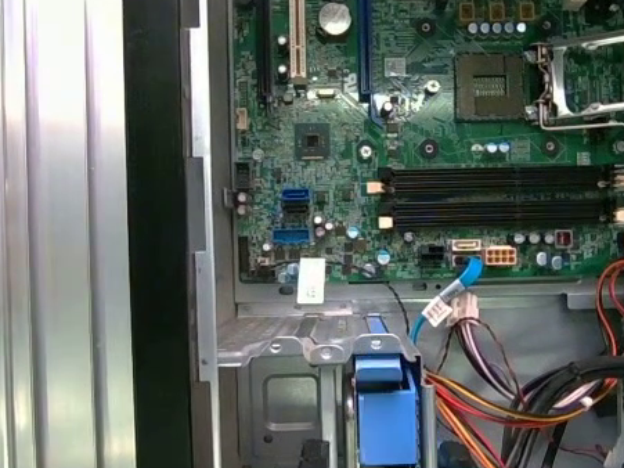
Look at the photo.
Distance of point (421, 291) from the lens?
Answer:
13.3 inches.
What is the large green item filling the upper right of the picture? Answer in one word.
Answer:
Motherboard
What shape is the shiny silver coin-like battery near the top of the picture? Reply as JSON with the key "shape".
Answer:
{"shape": "round"}
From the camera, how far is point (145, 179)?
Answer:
7.3 inches.
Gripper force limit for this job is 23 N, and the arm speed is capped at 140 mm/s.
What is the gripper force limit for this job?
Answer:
The gripper force limit is 23 N.
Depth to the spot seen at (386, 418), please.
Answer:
7.6 inches.
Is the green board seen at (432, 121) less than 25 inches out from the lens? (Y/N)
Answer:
Y.
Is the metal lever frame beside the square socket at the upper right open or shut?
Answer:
Open
